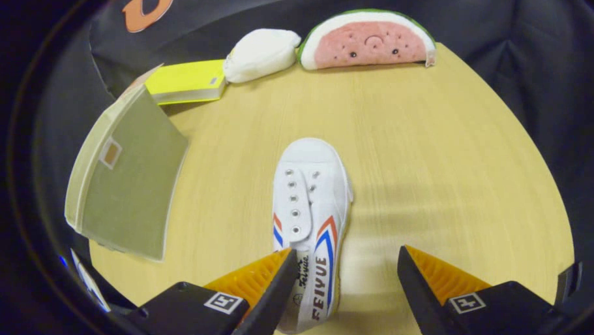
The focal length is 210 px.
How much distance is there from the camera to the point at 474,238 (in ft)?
0.503

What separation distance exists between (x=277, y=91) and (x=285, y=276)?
380 millimetres

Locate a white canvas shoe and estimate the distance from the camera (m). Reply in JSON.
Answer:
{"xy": [311, 213], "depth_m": 0.188}

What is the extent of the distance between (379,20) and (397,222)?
1.337ft

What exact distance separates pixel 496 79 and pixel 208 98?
37.00 inches

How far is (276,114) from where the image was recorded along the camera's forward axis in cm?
35.8

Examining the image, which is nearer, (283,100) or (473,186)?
(473,186)

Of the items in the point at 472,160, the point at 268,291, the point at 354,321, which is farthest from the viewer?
the point at 472,160

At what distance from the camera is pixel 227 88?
0.479m

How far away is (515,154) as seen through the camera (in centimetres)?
18.5

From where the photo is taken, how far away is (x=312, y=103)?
1.148 ft

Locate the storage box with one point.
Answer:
(126, 178)

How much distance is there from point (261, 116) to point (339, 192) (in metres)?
0.237

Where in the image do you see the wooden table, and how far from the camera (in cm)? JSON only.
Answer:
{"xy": [448, 174], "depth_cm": 20.8}

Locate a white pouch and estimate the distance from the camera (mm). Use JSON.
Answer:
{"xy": [261, 55], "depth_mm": 383}

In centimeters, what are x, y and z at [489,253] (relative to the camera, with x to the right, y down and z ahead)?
(19.7, 11.1, 13.4)

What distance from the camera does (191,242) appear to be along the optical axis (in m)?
0.254

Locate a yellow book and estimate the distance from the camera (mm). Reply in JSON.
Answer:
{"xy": [187, 81], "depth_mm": 446}

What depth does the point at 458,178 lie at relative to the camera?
20.1 centimetres

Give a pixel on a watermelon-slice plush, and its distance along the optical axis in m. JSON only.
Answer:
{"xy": [367, 41], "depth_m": 0.315}

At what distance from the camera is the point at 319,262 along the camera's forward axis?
159mm

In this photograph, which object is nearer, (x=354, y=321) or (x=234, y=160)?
(x=354, y=321)

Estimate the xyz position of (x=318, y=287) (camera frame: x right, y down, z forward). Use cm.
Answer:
(1.1, 11.1, 14.5)
